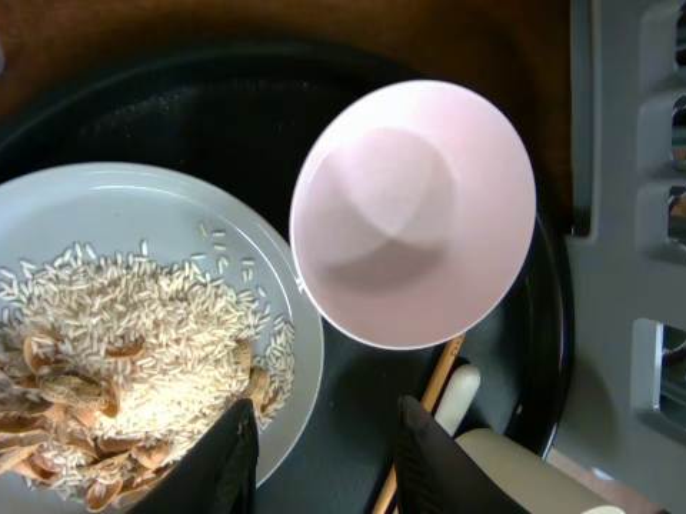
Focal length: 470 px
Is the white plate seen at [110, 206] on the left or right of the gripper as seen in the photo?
left
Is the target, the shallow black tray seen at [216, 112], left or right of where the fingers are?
left
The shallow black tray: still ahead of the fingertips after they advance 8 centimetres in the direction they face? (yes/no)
yes
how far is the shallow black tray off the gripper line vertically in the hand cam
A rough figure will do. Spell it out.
up: four centimetres
